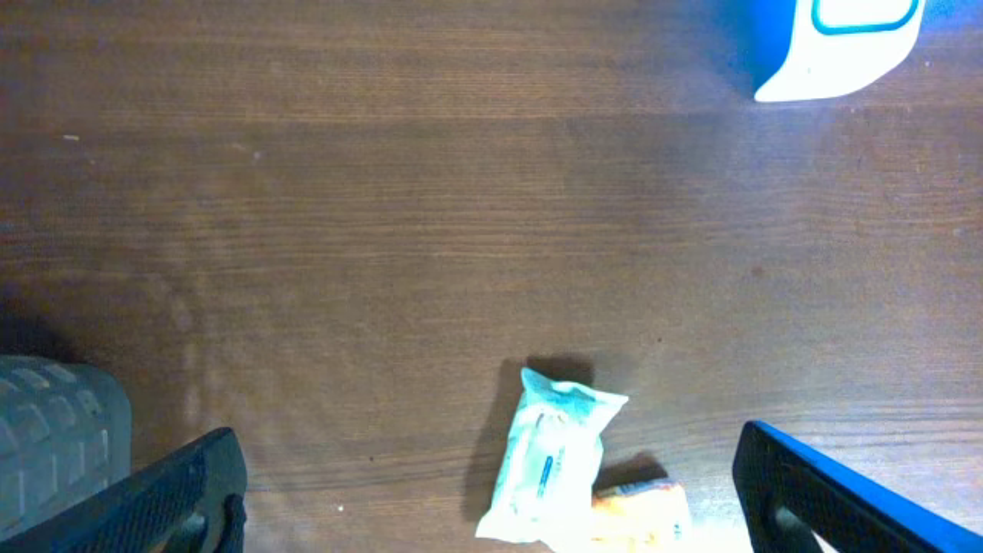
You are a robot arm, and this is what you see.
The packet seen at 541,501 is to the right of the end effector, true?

Yep.

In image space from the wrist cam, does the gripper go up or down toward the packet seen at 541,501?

Down.

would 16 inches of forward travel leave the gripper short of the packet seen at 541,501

Nope.

